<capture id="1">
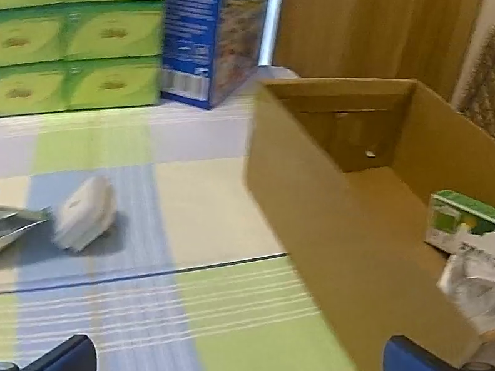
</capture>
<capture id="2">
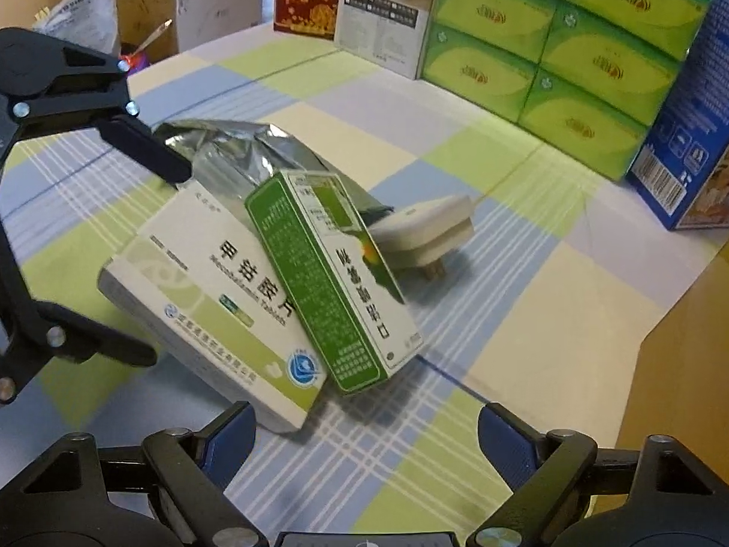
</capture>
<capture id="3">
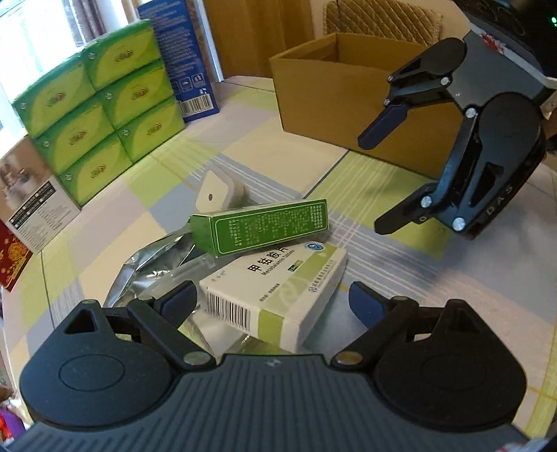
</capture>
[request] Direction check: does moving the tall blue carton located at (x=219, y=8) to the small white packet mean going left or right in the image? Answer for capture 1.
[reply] left
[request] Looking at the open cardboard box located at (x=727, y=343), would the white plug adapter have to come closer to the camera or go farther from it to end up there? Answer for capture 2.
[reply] closer
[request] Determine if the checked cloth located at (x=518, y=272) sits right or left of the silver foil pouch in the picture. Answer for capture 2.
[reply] right
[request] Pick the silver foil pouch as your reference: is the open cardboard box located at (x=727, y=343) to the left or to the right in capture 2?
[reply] right
